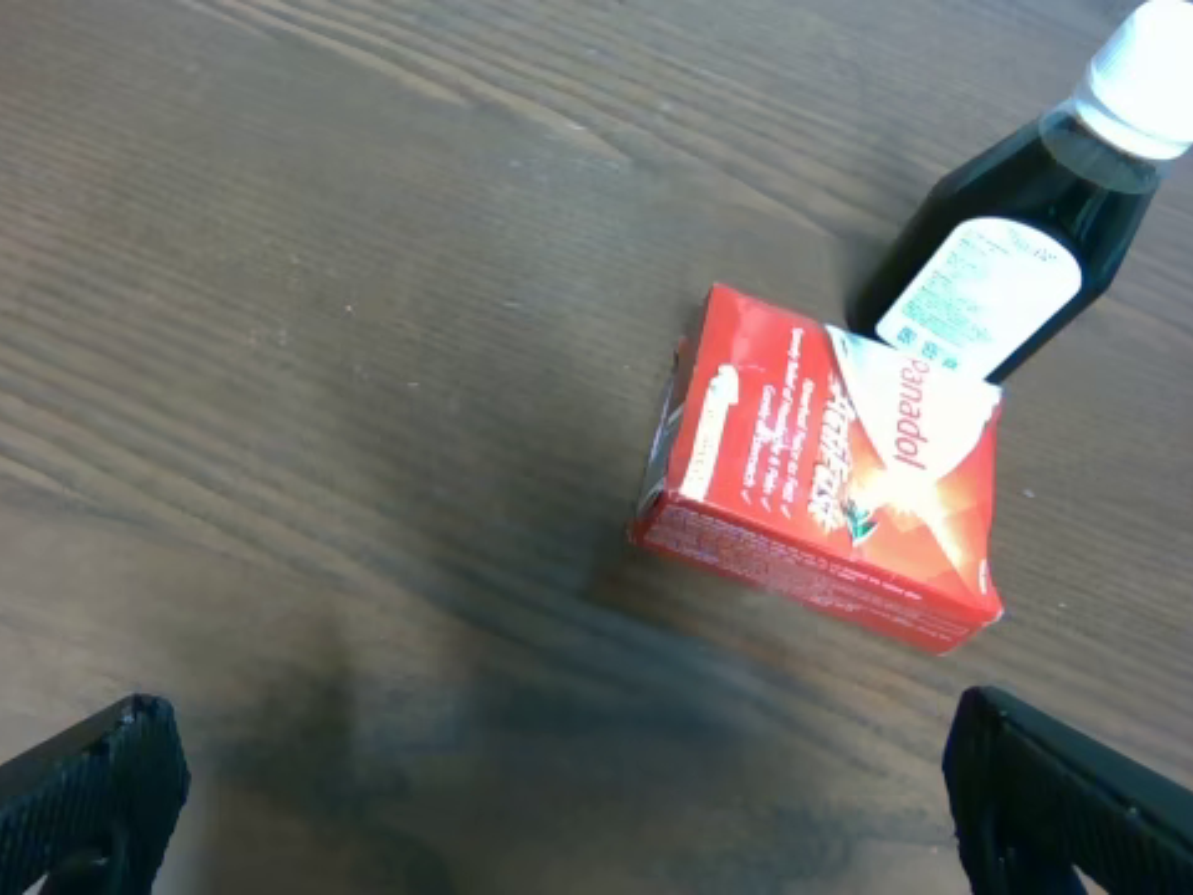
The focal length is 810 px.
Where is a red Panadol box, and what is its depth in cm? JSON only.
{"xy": [818, 483], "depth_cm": 19.5}
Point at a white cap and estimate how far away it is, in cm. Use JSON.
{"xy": [1176, 65], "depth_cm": 17.3}
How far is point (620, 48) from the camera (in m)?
0.32
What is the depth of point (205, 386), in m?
0.21
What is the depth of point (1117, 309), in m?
0.30
